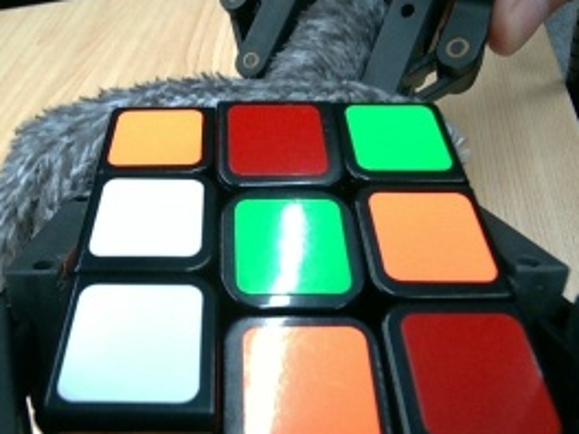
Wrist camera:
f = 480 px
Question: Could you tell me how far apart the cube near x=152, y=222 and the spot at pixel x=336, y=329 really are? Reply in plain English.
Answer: Measured in 3D, the distance from the cube near x=152, y=222 to the spot at pixel x=336, y=329 is 3.4 cm.

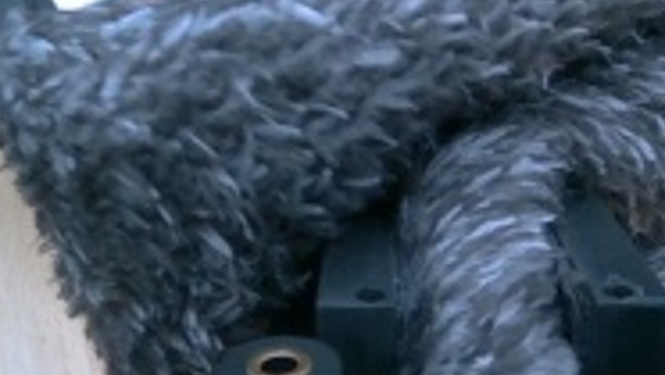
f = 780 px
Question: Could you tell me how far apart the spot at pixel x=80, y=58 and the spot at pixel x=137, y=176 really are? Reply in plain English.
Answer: Measured in 3D, the distance from the spot at pixel x=80, y=58 to the spot at pixel x=137, y=176 is 1.5 cm.

